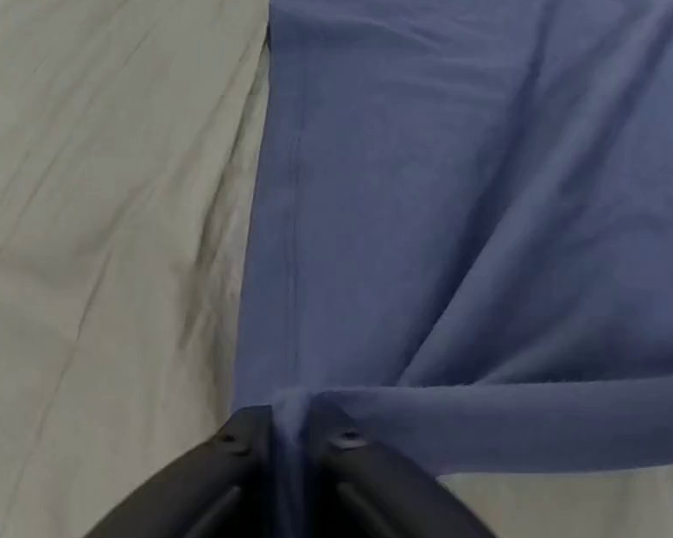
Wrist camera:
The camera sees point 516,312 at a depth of 0.171 meters.
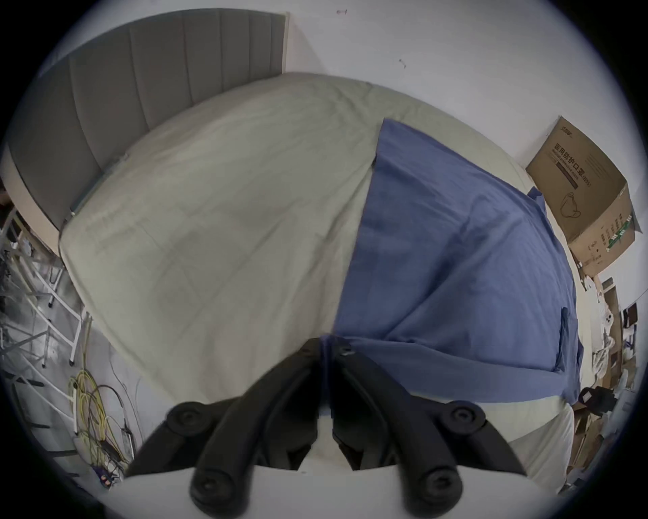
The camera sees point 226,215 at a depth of 0.160 meters.
